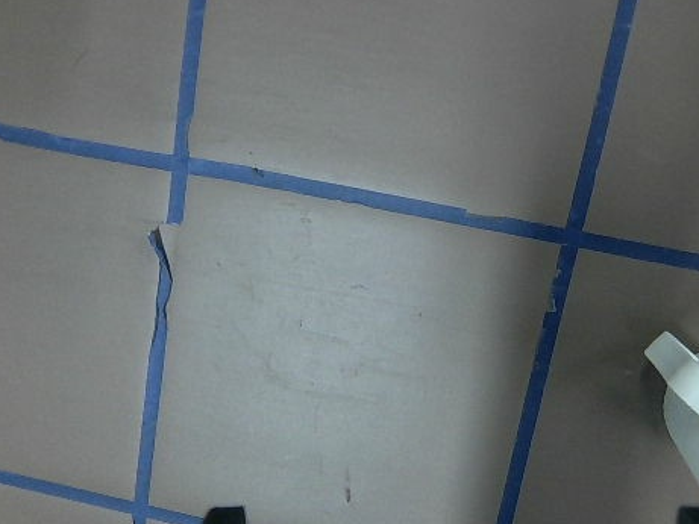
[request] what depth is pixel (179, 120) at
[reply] 43.6 cm
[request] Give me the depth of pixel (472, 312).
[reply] 42.6 cm
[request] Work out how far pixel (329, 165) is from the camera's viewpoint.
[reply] 42.5 cm
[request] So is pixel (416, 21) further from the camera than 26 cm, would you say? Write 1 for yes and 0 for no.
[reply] 1
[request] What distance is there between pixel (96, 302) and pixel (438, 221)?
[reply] 22.8 cm
